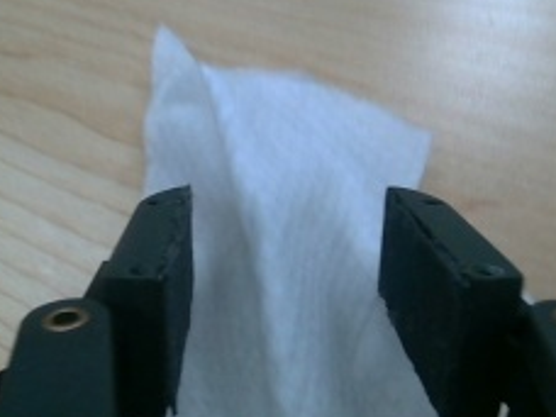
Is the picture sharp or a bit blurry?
The picture is rather soft and blurry, with little fine detail.

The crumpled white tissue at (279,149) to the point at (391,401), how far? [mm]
Close to 59 millimetres.

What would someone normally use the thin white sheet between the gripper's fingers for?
It looks like a tissue, which is normally used for wiping or blowing the nose.

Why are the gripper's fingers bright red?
They aren't red; the gripper's fingers are black.

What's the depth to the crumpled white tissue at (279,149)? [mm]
Roughly 122 millimetres.

